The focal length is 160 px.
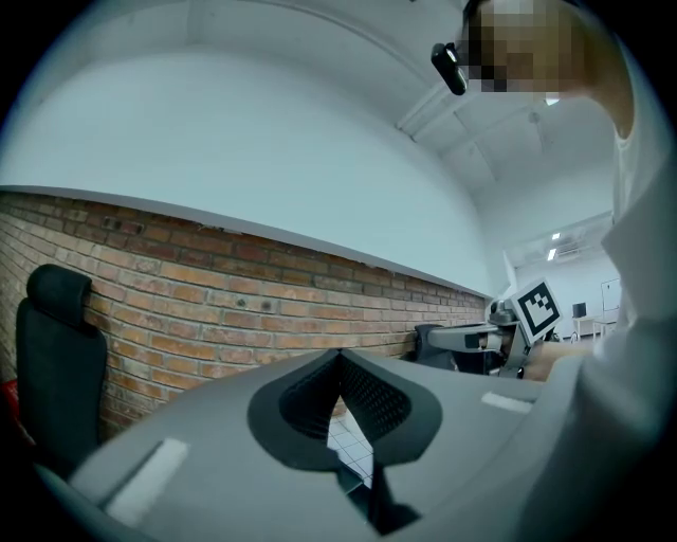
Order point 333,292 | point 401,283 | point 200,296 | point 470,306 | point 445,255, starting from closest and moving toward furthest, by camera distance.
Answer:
point 200,296 → point 333,292 → point 401,283 → point 445,255 → point 470,306

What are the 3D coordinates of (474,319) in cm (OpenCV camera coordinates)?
(146.8, 52.8, 137.2)

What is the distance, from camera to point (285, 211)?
18.53 inches

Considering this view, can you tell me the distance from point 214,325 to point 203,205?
364mm

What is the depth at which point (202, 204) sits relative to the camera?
351 millimetres

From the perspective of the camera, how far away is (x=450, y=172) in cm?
160.6

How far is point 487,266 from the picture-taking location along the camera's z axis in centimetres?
160.7

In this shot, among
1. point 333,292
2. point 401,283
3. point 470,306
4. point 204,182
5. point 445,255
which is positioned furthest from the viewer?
point 470,306

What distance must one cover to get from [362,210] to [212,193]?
0.540 m

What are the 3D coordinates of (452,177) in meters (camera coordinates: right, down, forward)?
(1.438, -1.169, 1.591)

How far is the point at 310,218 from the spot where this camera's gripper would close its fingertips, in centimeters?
46.8

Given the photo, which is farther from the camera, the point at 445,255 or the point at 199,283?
the point at 445,255

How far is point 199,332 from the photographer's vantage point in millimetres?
392

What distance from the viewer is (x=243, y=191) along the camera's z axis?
417 millimetres

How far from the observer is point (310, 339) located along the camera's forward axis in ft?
1.848

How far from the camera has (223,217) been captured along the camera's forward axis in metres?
0.389

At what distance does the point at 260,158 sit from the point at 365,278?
65.3cm

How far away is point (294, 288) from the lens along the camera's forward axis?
0.576m

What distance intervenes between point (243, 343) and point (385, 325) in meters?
0.619

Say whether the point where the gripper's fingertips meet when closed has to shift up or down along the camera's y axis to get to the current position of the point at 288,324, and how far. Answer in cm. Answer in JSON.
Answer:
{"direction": "down", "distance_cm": 14.0}

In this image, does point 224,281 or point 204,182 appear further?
point 224,281

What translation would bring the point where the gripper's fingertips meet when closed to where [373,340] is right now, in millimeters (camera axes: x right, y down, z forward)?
(160, 273, 587)

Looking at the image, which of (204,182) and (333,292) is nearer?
(204,182)

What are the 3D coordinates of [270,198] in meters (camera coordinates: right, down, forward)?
(-0.211, -0.225, 0.454)

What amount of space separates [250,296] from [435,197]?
1.390m

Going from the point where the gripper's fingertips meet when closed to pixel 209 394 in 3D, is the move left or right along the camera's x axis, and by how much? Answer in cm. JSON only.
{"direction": "left", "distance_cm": 6.1}

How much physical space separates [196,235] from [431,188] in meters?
1.486
